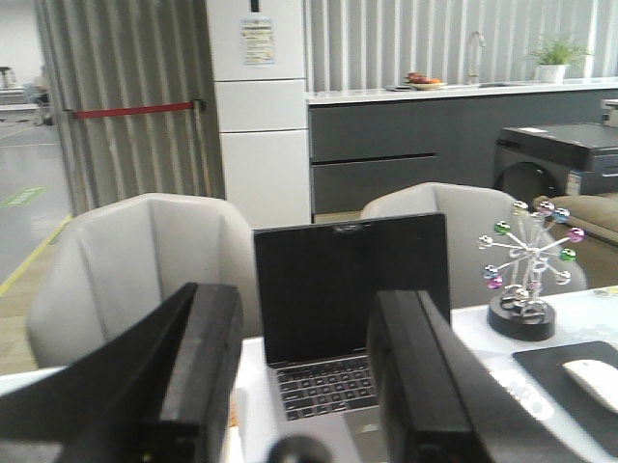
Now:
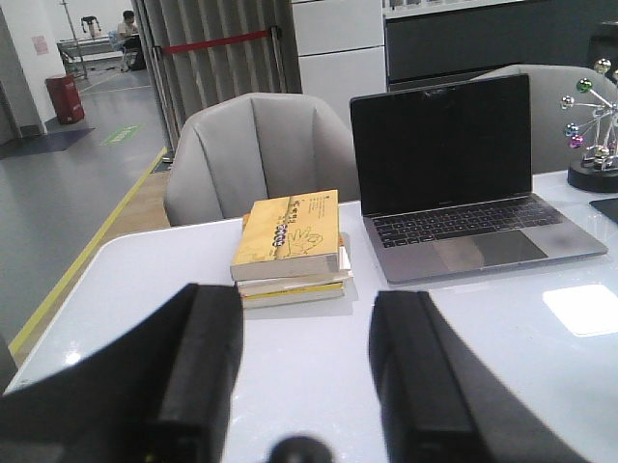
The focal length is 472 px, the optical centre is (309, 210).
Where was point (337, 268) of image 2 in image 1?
out of view
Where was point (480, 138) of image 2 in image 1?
[397, 278]
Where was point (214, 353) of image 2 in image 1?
on the gripper
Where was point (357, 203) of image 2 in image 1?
[262, 343]
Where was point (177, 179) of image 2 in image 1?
[45, 299]
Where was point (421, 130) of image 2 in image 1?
[334, 268]
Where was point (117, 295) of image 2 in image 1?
out of view
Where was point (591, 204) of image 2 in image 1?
[514, 356]
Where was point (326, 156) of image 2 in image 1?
[233, 270]
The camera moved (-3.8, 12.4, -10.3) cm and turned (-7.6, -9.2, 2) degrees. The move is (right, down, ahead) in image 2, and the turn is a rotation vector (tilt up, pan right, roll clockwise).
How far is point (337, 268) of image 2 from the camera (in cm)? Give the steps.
In image 1: out of view, so can't triangulate
Depth ~ 62.1 cm
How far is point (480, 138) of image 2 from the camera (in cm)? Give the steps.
In image 1: (397, 278)
Lens distortion: small
Corrected for the turn = (397, 278) rotated by (7.6, 9.2, -2) degrees = (479, 212)
Shift in y = 212 - 138 = 74 px
Pixels from centre = 212 - 210 = 2 px
Depth = (focal length * move down - pixels from centre * move ahead) / shift = (472 * 12.4 - 2 * (-10.3)) / 74 = (5852.8 - (-20.6)) / 74 = 5873.4 / 74 = 79.4 cm
